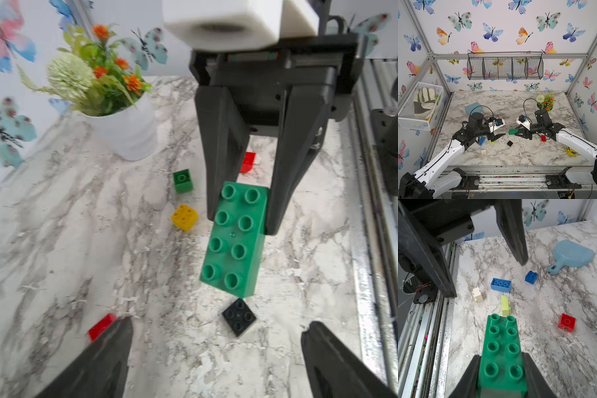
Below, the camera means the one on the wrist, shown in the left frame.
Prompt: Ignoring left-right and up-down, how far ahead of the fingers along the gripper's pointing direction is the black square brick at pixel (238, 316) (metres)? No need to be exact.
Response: Looks like 0.13 m.

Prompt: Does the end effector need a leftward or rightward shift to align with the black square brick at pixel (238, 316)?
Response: Confirmed: right.

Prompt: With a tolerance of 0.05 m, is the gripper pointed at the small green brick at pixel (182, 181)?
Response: No.

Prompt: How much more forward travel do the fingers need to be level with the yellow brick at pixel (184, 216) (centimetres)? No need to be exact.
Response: 25 cm.

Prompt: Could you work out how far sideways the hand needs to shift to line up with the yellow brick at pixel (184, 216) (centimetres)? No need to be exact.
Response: My estimate is 5 cm left.

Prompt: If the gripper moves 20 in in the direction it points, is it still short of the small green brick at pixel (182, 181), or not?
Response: No.

